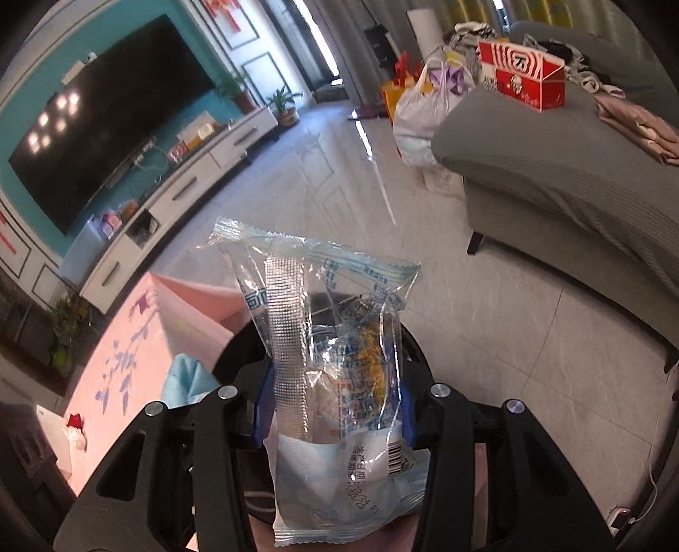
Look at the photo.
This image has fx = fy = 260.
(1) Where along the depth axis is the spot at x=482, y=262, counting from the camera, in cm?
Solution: 64.6 cm
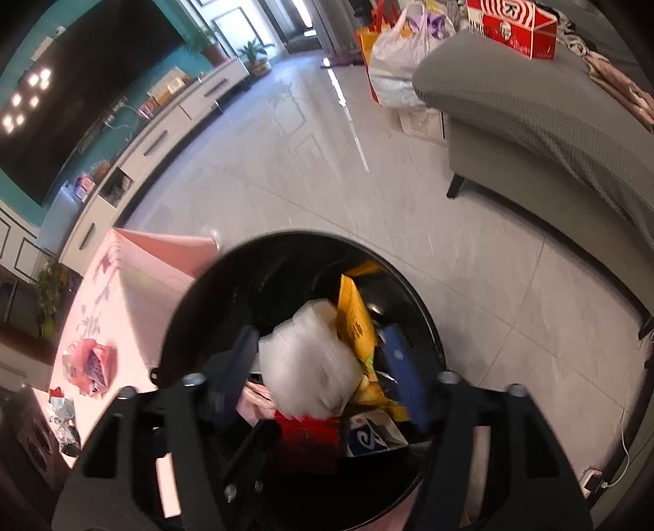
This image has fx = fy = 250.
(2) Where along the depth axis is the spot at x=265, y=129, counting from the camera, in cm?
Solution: 113.3 cm
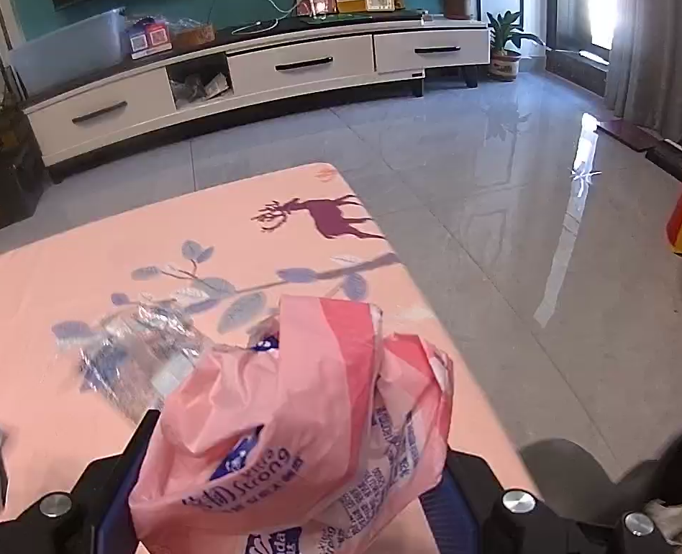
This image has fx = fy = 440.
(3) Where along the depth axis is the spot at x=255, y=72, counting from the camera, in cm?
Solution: 159.2 cm
